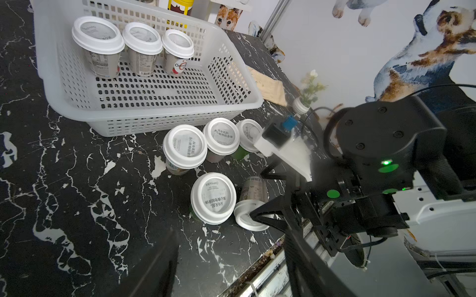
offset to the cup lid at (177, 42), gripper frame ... 12.7 centimeters left; 11.2 centimeters up; 38.0 centimeters forward
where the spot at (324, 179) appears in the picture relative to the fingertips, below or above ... above
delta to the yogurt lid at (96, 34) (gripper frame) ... 23.4 centimeters left; 11.8 centimeters up; 27.3 centimeters forward
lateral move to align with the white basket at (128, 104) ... 20.8 centimeters left
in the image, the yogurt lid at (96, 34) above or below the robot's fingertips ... above
